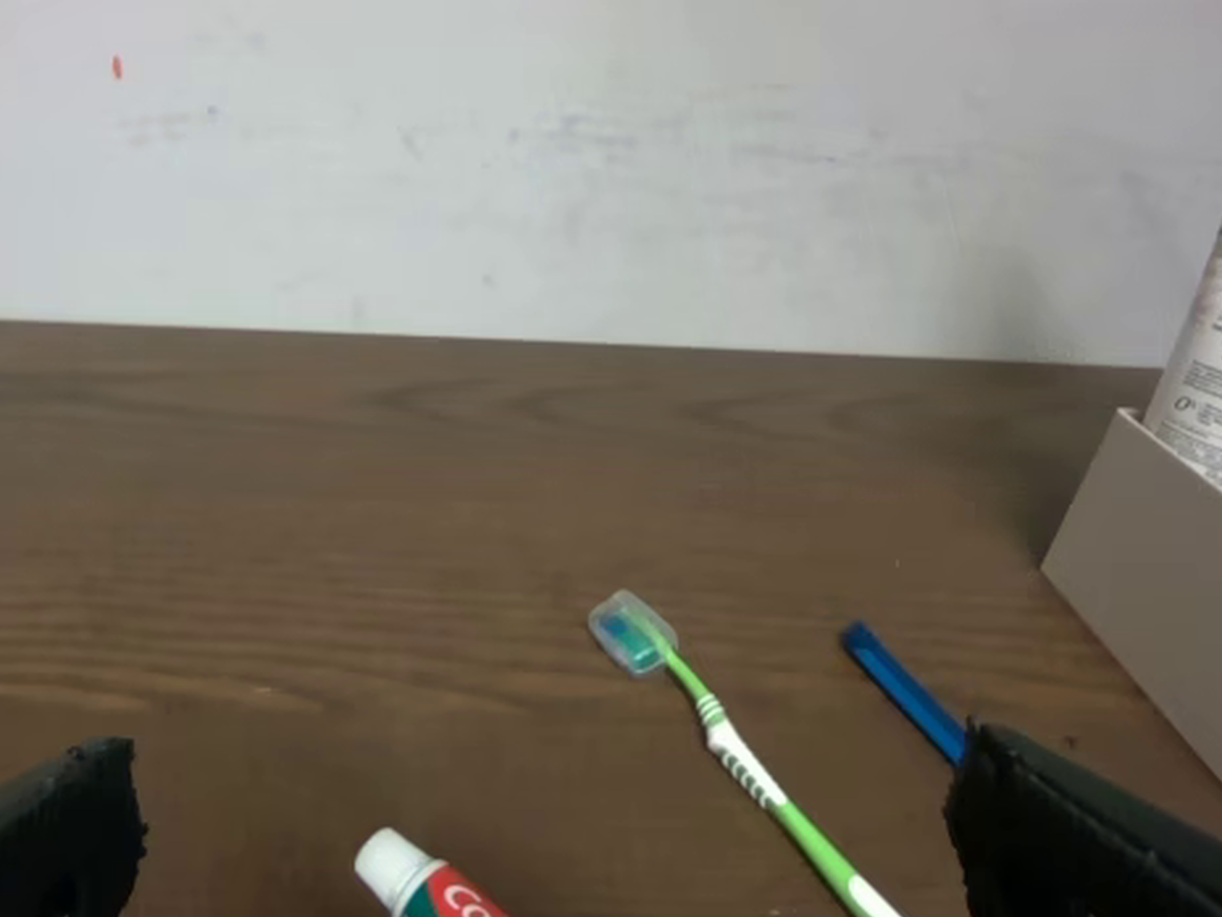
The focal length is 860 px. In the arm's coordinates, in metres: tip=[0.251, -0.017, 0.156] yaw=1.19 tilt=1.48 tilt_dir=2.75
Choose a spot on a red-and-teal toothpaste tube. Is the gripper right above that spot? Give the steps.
Red-and-teal toothpaste tube: at (427, 902)
Spot straight below the gripper: below the image
Offset right in the image ≈ -0.014 m
Offset up in the image ≈ 0.075 m
Image right, in the arm's axes = (cos(yaw), sin(yaw)) = (cos(1.19), sin(1.19)) = (0.372, 0.928)
Image up, in the arm's axes = (-sin(yaw), cos(yaw)) = (-0.928, 0.372)
Move = offset right · image right + offset up · image up = -0.014 · (0.372, 0.928) + 0.075 · (-0.928, 0.372) = (-0.075, 0.015) m
Goal = tip + move = (0.251, -0.017) + (-0.075, 0.015) = (0.176, -0.002) m
Length of the move = √((-0.075)² + 0.015²) = 0.076 m
Lined up (within 0.02 m)? 0.076 ≥ 0.02, so no
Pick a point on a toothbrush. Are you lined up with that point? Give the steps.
Toothbrush: at (637, 639)
Spot straight below the gripper: below the image
Offset right in the image ≈ 0.059 m
Offset up in the image ≈ 0.198 m
Image right, in the arm's axes = (cos(yaw), sin(yaw)) = (cos(1.19), sin(1.19)) = (0.372, 0.928)
Image up, in the arm's axes = (-sin(yaw), cos(yaw)) = (-0.928, 0.372)
Move = offset right · image right + offset up · image up = 0.059 · (0.372, 0.928) + 0.198 · (-0.928, 0.372) = (-0.162, 0.128) m
Goal = tip + move = (0.251, -0.017) + (-0.162, 0.128) = (0.089, 0.111) m
Length of the move = √((-0.162)² + 0.128²) = 0.206 m
Lined up (within 0.02 m)? 0.206 ≥ 0.02, so no
